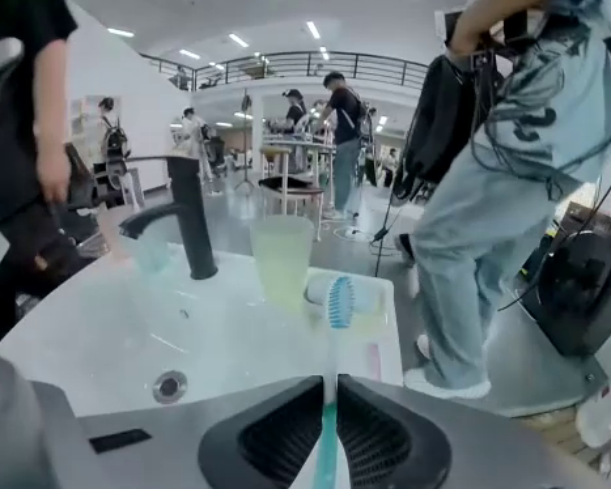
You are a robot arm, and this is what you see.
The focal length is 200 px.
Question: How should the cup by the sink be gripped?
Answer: Grip it gently around its sides and keep it upright so it doesn't get squashed or tip over.

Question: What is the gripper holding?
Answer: The gripper is holding a toothbrush between its black jaws.

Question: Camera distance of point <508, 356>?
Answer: about 0.595 meters

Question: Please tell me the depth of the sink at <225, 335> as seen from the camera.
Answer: about 0.248 meters

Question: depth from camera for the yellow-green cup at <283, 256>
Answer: about 0.230 meters

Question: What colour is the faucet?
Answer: Black

